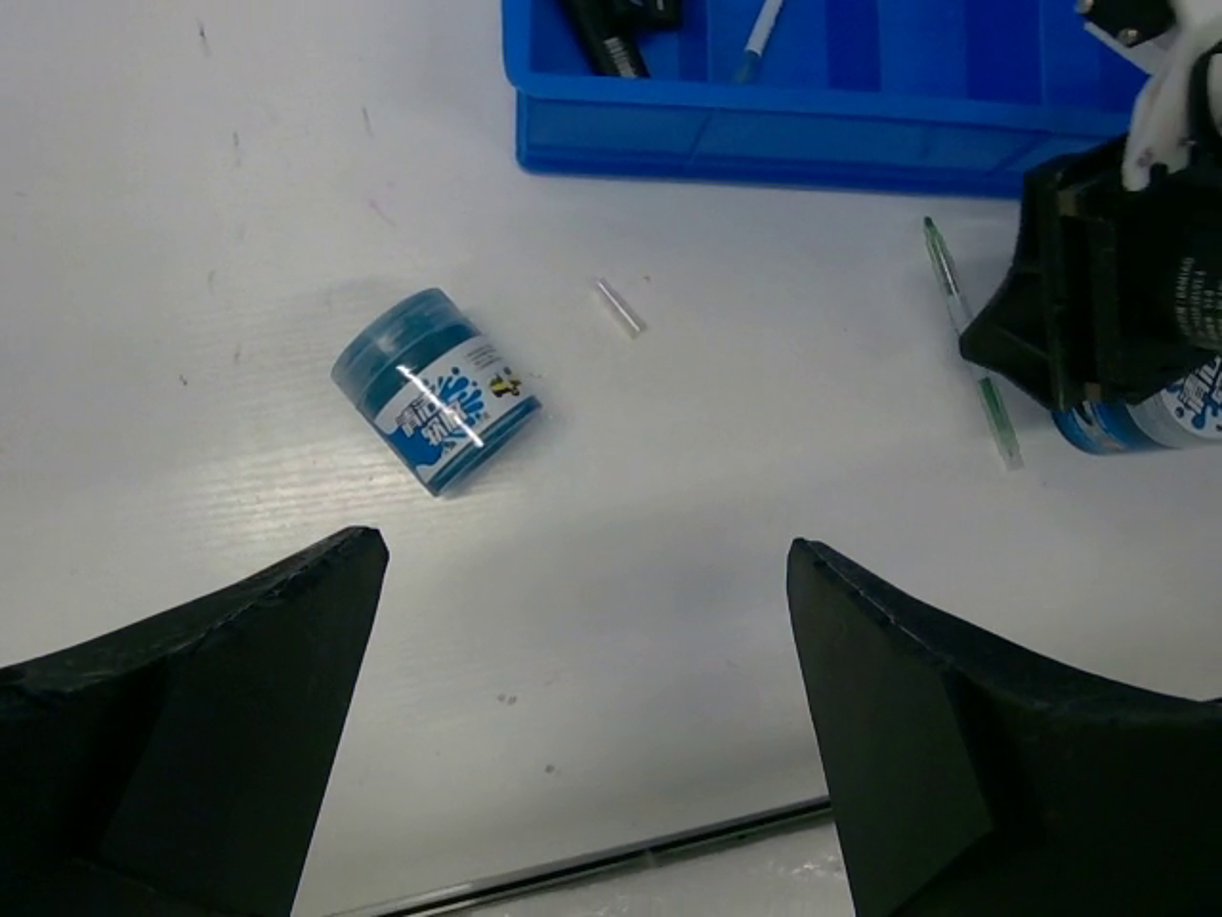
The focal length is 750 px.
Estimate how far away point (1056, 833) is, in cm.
6.1
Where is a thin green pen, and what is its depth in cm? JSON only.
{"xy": [944, 266], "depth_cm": 40.5}
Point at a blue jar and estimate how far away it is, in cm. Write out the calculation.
Position in the image: (422, 373)
Endpoints: (376, 322), (492, 454)
Size in the image = sqrt((492 - 376)^2 + (454 - 322)^2) = 176 px
Actual size: about 7.2 cm
Depth = focal length * actual size / size in the image = 750 * 7.2 / 176 = 30.7 cm
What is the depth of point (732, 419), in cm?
38.9
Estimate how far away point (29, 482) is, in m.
0.344
